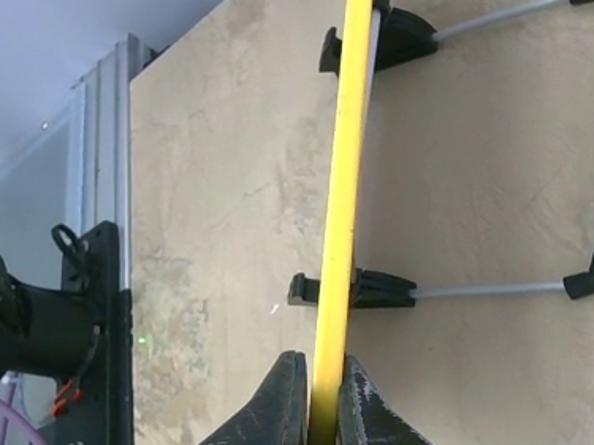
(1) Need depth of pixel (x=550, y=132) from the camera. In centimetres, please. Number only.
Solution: 29.8
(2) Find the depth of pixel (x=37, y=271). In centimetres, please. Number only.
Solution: 59.5
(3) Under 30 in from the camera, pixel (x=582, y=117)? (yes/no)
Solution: Yes
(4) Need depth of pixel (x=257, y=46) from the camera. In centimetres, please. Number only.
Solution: 48.3
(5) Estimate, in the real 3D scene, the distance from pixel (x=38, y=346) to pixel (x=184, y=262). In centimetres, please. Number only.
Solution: 11.5
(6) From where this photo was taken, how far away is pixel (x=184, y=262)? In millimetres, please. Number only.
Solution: 457
